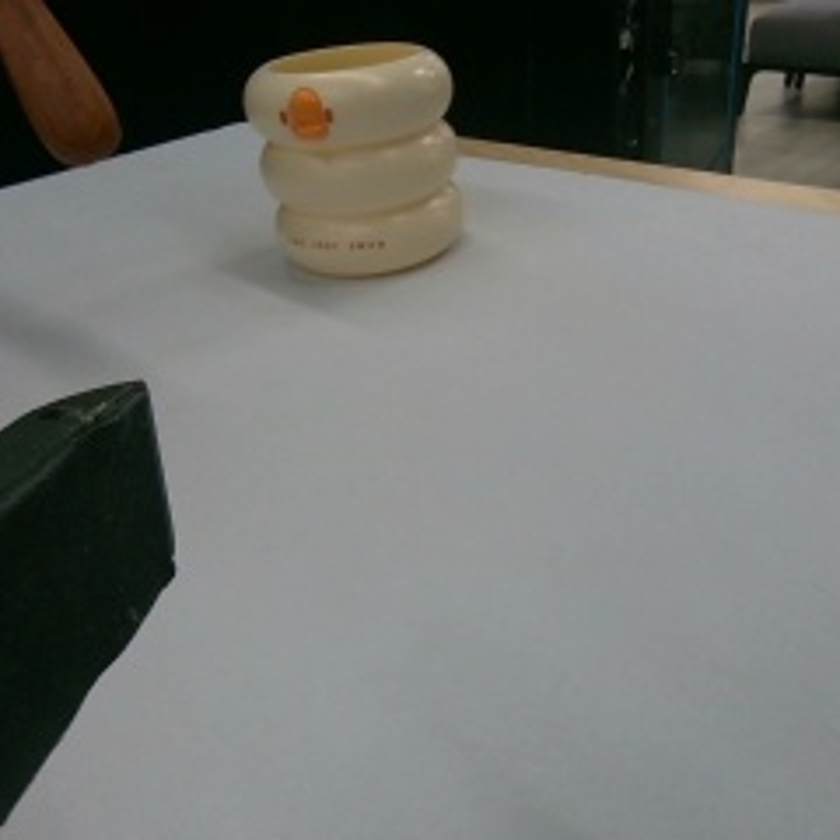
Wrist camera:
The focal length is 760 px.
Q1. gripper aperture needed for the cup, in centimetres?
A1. 9.8 centimetres

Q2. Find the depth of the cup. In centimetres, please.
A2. 36.0 centimetres

